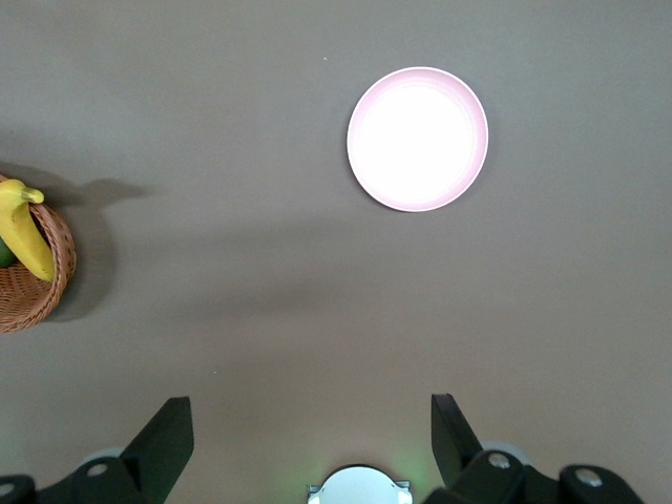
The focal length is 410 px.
Question: I'm trying to figure out if point x=413, y=478 or point x=33, y=141 is closer to the camera. Which?
Answer: point x=33, y=141

Question: How far does point x=275, y=23 lie from the point of view of this shot? Answer in metres. Number only.
Answer: 0.557

Question: From where this photo was taken, how far away is point x=522, y=74? Answer in metres. Number only.
Answer: 0.560

Question: Is point x=551, y=291 less than 0.9 meters from the camera?
Answer: Yes.

Question: How long would a straight line from point x=33, y=141 to point x=632, y=192 be? Answer in metres. Number only.
Answer: 0.896

Question: Could you work out the distance between point x=147, y=189 and point x=522, y=74? Answer in metres. Number only.
Answer: 0.571

Question: If I'm looking through this camera, how far away is point x=632, y=192? Answer in metres. Number only.
Answer: 0.590

